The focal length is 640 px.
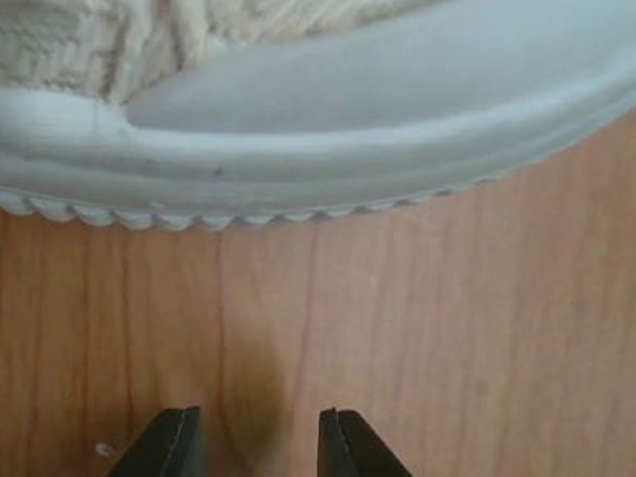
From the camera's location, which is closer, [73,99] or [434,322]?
[73,99]

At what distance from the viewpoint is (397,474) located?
71 mm

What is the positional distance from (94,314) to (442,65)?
0.064 m

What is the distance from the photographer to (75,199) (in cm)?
6.2

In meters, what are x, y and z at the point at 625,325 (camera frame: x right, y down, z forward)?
(0.059, 0.017, 0.129)

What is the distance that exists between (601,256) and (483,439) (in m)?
0.041

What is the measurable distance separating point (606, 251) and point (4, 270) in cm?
10.6

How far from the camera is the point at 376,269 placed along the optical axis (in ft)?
0.354

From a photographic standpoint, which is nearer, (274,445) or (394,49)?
(394,49)

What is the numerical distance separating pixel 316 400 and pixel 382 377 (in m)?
0.012

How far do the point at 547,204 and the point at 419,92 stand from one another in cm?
7.3

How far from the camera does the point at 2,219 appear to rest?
0.085m

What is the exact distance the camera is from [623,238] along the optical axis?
12.6cm

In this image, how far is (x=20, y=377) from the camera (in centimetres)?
8.9

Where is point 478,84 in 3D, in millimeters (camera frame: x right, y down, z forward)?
(14, -13, 55)

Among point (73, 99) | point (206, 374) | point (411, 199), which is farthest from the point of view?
point (206, 374)

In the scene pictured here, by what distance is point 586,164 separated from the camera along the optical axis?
12.1 centimetres

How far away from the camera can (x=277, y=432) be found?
0.345 feet

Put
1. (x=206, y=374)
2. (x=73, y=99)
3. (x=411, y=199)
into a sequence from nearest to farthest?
(x=73, y=99), (x=411, y=199), (x=206, y=374)

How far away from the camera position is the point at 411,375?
4.45 inches

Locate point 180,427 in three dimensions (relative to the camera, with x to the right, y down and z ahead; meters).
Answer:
(-0.018, 0.025, 0.082)

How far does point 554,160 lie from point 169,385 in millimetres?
78
